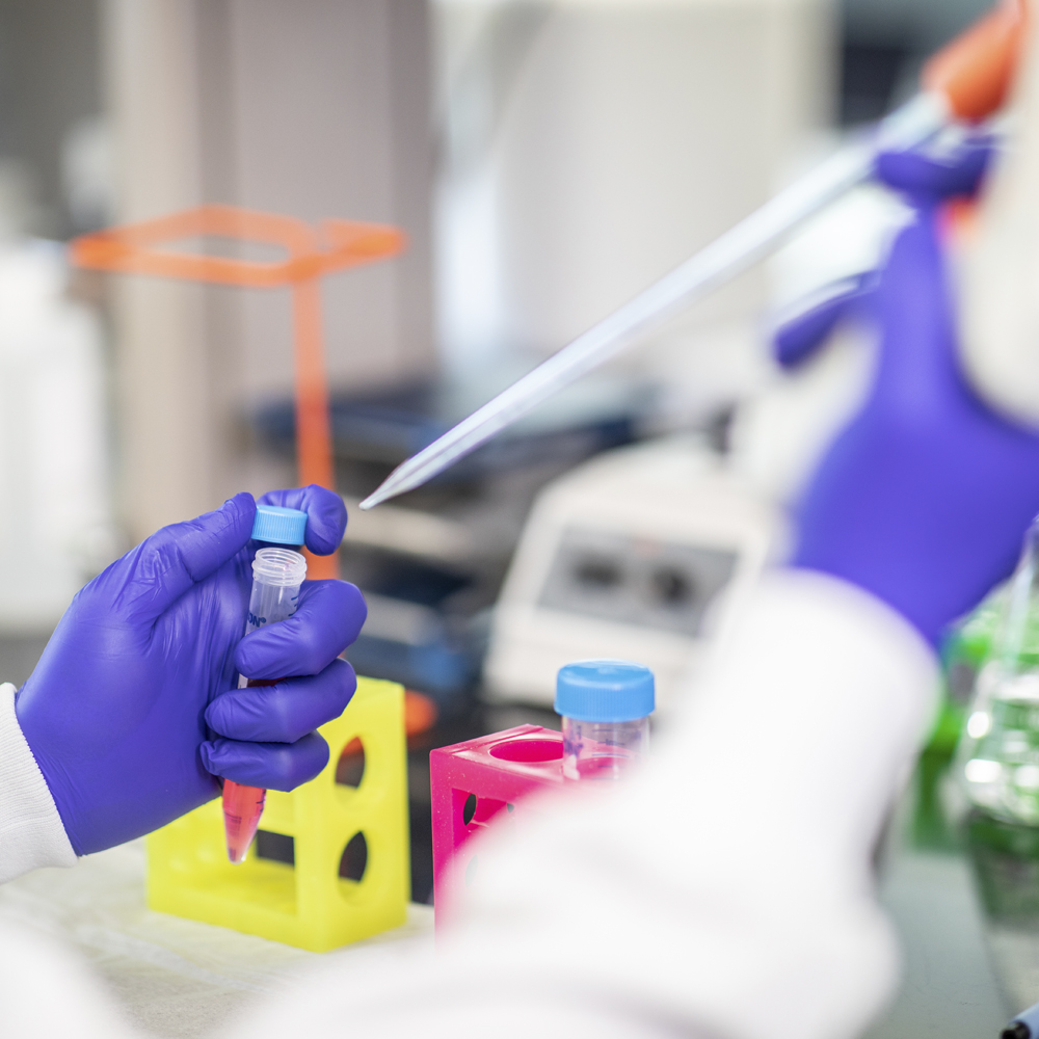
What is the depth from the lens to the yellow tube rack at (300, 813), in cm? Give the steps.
Edge pixels: (358, 678), (358, 940)
Actual size across the view ~ 11.2 cm
Size in pixels = 940 - 678 = 262 px
Focal length ~ 2870 px
Distance = focal length * actual size / size in pixels = 2870 * 11.2 / 262 = 122.7 cm
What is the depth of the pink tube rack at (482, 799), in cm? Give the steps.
Edge pixels: (435, 749), (437, 922)
Actual size across the view ~ 7.1 cm
Size in pixels = sqrt((437 - 435)**2 + (922 - 749)**2) = 173 px
Distance = focal length * actual size / size in pixels = 2870 * 7.1 / 173 = 117.8 cm
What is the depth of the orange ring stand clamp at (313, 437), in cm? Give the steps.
Edge pixels: (70, 248), (403, 248)
Actual size across the view ~ 19.4 cm
Size in pixels = 403 - 70 = 333 px
Distance = focal length * actual size / size in pixels = 2870 * 19.4 / 333 = 167.2 cm
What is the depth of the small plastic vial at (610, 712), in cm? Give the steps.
Edge pixels: (602, 659), (602, 779)
Actual size across the view ~ 4.6 cm
Size in pixels = 779 - 659 = 120 px
Distance = focal length * actual size / size in pixels = 2870 * 4.6 / 120 = 110.0 cm
